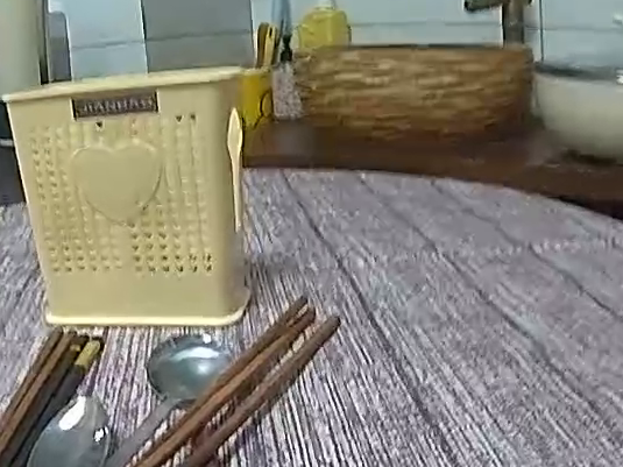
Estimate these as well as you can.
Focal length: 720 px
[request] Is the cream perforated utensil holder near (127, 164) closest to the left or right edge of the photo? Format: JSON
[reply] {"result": "left"}
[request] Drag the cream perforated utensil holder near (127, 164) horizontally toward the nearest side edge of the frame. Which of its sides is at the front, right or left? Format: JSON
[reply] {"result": "left"}
